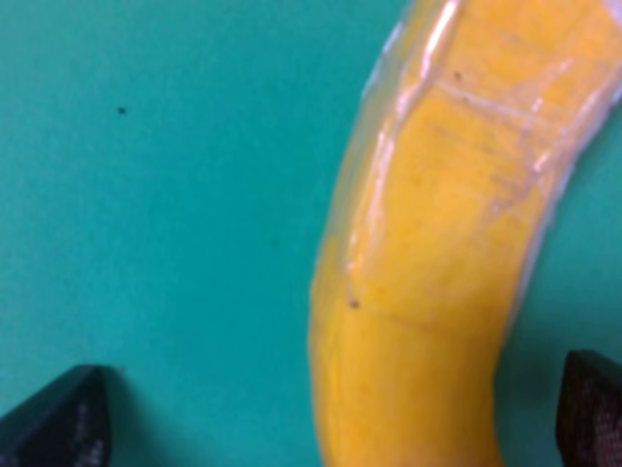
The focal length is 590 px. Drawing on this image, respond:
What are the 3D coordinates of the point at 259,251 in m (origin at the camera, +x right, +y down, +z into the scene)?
(-0.011, 0.003, 0.120)

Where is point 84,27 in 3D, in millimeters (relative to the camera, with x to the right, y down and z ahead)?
(-42, -38, 109)

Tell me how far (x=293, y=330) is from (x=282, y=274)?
1.2 cm

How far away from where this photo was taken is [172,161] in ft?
0.377

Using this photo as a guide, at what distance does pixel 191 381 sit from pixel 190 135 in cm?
5.1

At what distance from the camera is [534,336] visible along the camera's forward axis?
129 mm

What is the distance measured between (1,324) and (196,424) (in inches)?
1.77

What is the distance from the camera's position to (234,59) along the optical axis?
112 millimetres

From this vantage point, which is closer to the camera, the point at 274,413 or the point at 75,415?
the point at 75,415

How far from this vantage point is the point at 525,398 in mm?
131

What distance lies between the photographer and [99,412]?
0.116 metres

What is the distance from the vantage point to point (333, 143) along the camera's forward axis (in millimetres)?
116

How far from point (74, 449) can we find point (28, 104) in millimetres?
63

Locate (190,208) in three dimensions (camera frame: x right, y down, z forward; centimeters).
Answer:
(-2.4, -0.5, 11.7)

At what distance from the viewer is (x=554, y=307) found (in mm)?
129

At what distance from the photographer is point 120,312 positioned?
0.399 ft

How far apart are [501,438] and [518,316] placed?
2.8cm

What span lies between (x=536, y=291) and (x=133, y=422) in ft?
0.296

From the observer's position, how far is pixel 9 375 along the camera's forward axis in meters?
0.125
